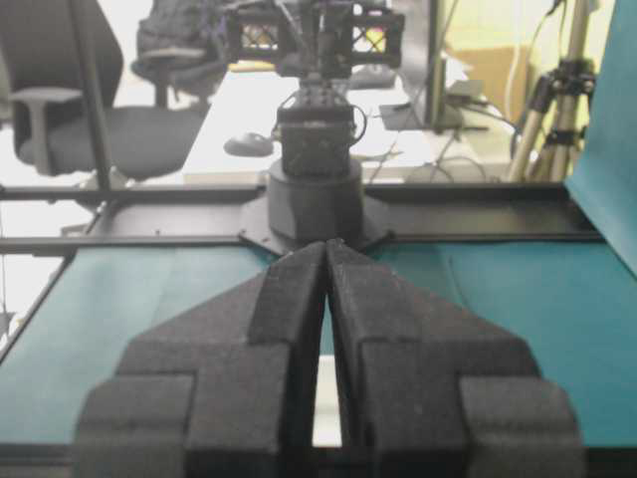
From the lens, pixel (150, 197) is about one hundred five centimetres away.
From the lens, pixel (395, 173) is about one hundred thirty-six centimetres away.
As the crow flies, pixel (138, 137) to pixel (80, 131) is twenty-two centimetres.
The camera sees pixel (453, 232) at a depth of ninety-two centimetres.
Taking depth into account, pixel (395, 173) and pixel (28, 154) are one hundred fifty centimetres apart.
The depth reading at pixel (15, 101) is two hundred sixteen centimetres.
